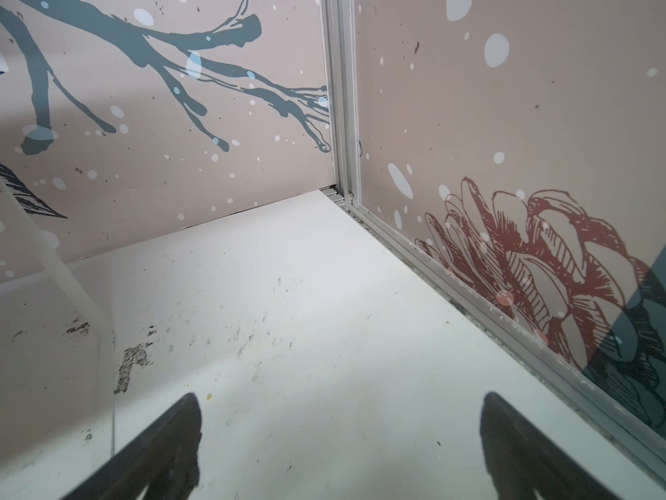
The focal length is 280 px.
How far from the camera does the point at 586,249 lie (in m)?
0.219

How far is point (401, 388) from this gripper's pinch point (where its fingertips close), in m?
0.141

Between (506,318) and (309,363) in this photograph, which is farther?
(506,318)

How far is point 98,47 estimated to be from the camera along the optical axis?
0.343 m

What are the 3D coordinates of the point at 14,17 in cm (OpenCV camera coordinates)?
(-34.0, -23.3, 30.8)

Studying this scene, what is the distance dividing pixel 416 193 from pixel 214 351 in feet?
0.997

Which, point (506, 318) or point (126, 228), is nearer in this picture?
point (506, 318)

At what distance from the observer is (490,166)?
271 mm

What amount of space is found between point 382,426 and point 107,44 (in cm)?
48.8

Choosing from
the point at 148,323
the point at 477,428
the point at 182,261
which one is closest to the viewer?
the point at 477,428

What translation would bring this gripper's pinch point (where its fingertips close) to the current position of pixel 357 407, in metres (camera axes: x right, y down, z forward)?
(0.017, 0.060, 0.114)

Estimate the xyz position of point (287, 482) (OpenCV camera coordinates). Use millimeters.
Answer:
(-28, 136, 178)

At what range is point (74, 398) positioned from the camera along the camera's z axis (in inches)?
9.30

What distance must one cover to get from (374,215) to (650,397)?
0.387 m

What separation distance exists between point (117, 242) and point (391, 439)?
464 millimetres

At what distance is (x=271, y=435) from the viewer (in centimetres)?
20.0

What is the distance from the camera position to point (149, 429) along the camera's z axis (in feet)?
0.255

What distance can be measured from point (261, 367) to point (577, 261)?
0.915 ft

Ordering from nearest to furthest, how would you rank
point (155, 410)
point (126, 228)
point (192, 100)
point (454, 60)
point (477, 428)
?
point (477, 428) < point (155, 410) < point (454, 60) < point (192, 100) < point (126, 228)

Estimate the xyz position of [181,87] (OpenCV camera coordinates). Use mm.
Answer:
(-209, -211, 392)

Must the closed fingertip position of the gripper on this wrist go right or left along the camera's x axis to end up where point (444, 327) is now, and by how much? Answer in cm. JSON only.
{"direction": "right", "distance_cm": 10.1}

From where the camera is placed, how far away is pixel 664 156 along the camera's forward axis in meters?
0.163

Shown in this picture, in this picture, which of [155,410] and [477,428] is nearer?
[477,428]

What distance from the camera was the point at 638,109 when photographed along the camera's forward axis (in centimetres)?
16.6

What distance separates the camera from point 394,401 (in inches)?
8.22

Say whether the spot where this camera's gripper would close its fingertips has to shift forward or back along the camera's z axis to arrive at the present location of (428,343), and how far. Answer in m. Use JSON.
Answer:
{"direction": "forward", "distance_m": 0.149}

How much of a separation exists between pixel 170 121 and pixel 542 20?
43.6cm
